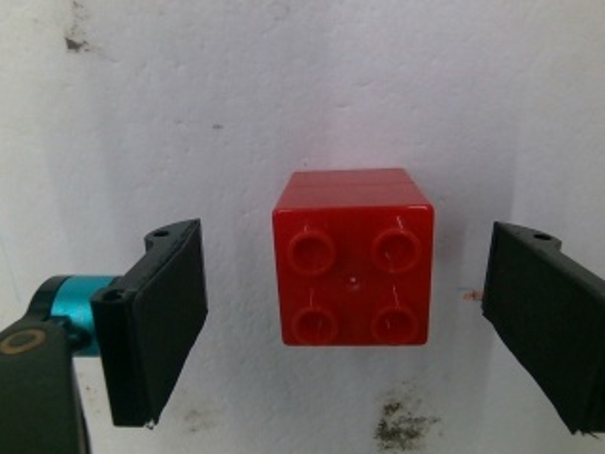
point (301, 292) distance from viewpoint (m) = 0.083
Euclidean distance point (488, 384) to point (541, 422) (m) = 0.024
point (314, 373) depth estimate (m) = 0.139
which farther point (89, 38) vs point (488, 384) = point (488, 384)
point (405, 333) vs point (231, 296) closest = point (405, 333)
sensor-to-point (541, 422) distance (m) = 0.138
